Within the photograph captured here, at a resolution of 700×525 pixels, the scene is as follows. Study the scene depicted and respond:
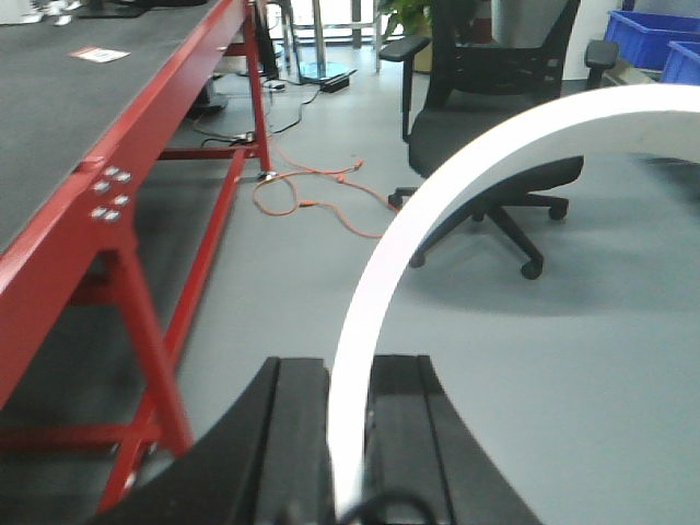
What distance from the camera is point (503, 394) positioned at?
1.420m

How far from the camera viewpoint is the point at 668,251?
1.910m

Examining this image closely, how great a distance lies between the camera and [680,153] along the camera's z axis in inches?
4.90

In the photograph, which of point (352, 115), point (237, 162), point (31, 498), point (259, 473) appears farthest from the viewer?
point (352, 115)

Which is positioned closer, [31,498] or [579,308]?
[31,498]

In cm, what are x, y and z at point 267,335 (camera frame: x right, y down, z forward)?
(-21.0, 29.1, 162.6)

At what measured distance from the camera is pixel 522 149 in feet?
0.366

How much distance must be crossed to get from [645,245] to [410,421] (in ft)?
7.042

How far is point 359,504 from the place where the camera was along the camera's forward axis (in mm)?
79

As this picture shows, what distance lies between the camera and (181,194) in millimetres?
2333

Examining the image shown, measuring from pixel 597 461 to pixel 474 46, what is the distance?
52.41 inches

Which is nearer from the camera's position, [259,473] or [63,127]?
[259,473]

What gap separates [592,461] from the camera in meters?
1.253

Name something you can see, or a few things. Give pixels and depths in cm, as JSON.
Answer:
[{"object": "white curved PVC pipe", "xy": [436, 198], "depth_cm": 11.1}]

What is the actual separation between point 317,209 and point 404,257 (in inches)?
83.73

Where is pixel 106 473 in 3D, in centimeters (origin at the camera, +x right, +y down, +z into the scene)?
(-52.1, 53.0, 123.0)

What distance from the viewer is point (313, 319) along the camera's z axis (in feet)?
5.486

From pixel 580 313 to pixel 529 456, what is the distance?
0.568m
